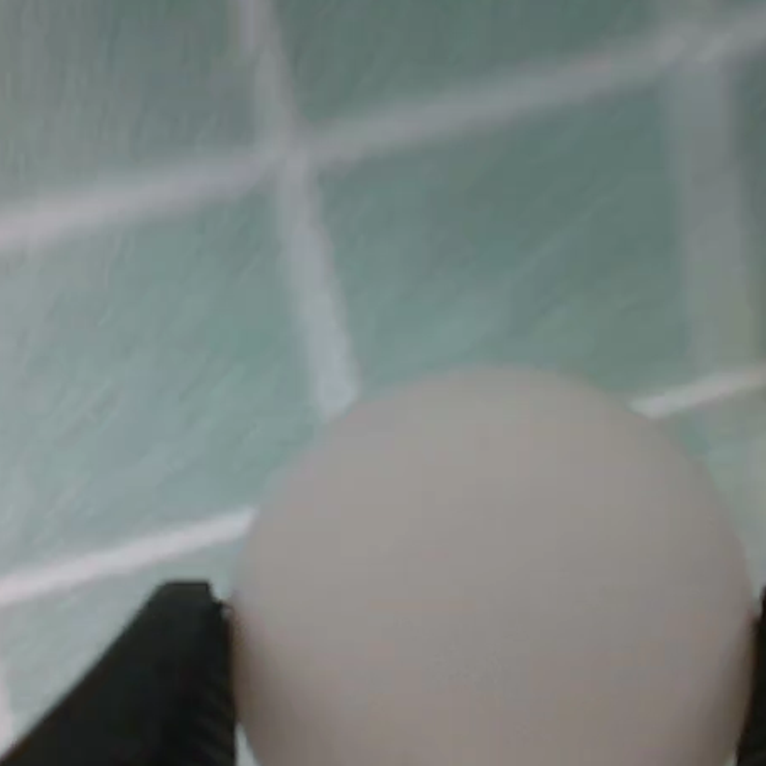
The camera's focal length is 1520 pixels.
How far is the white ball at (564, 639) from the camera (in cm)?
10.9
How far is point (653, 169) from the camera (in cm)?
16.0
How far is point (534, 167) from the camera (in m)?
0.158
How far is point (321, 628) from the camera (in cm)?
10.5
